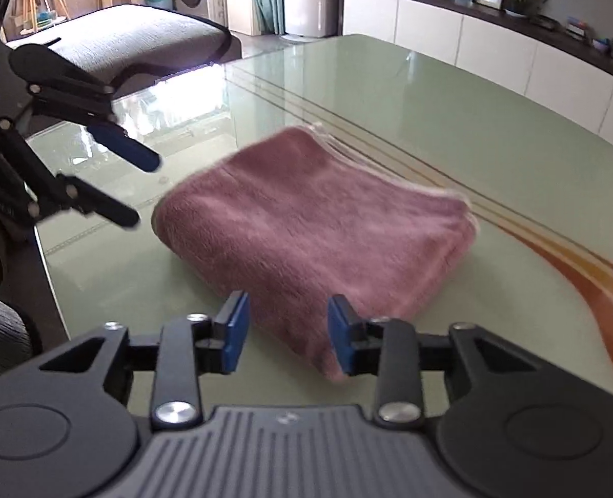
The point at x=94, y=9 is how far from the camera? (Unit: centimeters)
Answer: Approximately 242.1 centimeters
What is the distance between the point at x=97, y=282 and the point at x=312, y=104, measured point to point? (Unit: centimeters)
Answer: Approximately 33.9 centimeters
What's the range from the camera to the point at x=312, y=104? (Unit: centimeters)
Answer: Approximately 46.5 centimeters
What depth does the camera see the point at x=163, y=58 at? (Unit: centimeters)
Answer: Approximately 82.0 centimeters
